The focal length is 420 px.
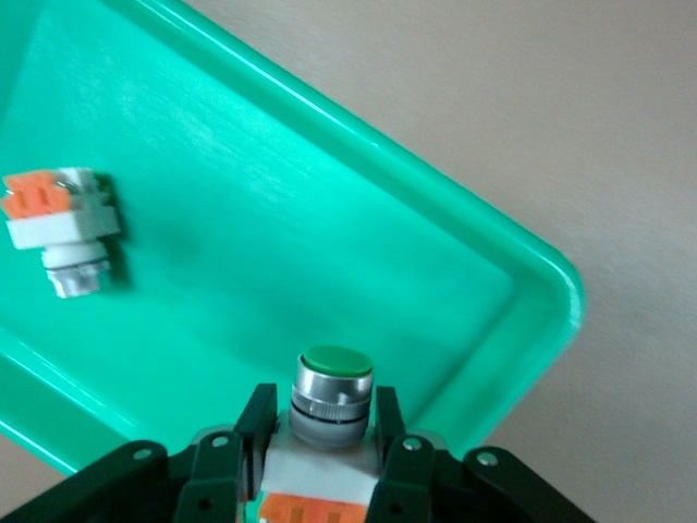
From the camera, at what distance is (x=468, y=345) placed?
214mm

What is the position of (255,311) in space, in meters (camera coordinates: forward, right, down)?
(0.227, -0.052, 0.024)

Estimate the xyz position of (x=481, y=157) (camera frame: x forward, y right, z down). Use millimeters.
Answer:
(193, 60, -50)

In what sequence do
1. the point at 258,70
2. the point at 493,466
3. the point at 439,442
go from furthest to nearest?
1. the point at 258,70
2. the point at 439,442
3. the point at 493,466

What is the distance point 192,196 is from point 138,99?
0.176 feet

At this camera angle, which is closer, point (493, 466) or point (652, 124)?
point (493, 466)

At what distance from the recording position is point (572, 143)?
0.613 feet

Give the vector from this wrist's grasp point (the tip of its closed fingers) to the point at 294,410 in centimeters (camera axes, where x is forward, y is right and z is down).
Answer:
(-2.5, -0.9, -1.5)

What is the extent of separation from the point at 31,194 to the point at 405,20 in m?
0.19

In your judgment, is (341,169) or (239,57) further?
(341,169)

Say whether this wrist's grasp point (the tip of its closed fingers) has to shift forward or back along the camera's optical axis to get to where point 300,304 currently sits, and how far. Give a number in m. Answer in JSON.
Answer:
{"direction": "forward", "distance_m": 0.058}

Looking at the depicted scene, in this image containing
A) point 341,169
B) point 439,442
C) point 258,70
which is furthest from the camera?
point 341,169

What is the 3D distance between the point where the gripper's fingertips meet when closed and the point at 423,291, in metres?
0.08

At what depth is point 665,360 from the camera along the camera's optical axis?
20.3 cm

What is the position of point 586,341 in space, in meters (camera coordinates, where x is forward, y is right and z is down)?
(0.206, 0.115, 0.037)

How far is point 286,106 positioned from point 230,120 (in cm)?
3.7

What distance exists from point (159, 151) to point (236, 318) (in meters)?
0.10

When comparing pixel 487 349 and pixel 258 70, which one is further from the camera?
pixel 487 349

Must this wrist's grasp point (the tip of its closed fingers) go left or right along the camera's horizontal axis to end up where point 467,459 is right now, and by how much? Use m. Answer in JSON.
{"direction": "right", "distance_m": 0.041}

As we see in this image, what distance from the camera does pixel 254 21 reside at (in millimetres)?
193

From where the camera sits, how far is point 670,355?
0.665ft

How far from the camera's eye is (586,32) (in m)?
0.18

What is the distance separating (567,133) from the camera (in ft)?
0.61

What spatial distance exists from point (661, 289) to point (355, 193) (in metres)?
0.15

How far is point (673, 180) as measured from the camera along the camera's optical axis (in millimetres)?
185

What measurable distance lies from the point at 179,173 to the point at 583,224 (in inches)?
7.82

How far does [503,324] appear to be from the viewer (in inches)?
8.10
